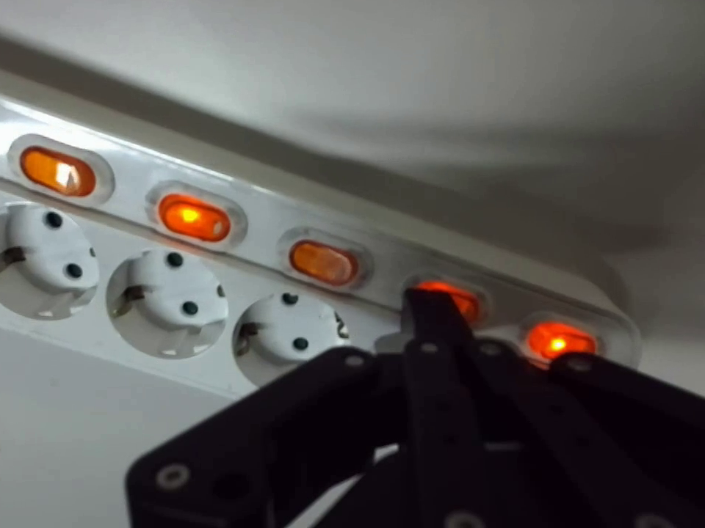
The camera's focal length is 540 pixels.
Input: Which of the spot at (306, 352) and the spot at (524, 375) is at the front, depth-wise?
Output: spot at (524, 375)
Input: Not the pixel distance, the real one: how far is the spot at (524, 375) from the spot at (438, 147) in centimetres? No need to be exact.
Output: 10
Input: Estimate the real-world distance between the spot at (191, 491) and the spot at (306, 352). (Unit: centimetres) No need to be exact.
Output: 11
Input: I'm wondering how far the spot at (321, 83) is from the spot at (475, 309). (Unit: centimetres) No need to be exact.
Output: 9
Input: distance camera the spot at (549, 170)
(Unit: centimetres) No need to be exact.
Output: 19
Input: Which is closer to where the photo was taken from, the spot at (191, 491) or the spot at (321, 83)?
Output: spot at (191, 491)
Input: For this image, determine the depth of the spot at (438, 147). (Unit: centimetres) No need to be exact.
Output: 19
